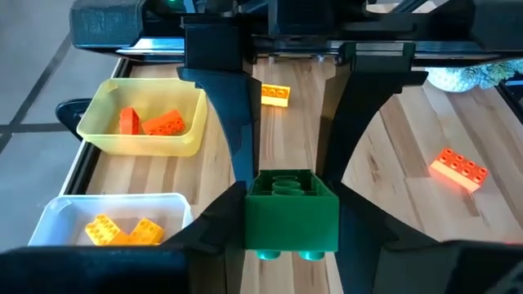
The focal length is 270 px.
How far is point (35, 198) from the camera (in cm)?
137.8
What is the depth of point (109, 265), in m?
0.034
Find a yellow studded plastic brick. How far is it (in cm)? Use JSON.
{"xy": [106, 235], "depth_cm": 34.9}
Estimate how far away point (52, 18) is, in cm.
242.2
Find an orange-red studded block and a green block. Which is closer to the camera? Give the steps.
Orange-red studded block: pixel (460, 168), depth ≈ 38.4 cm
Green block: pixel (291, 220), depth ≈ 8.6 cm
Comparison: 8.6 < 38.4
Answer: green block
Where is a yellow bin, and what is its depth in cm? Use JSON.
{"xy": [157, 96], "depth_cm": 50.6}
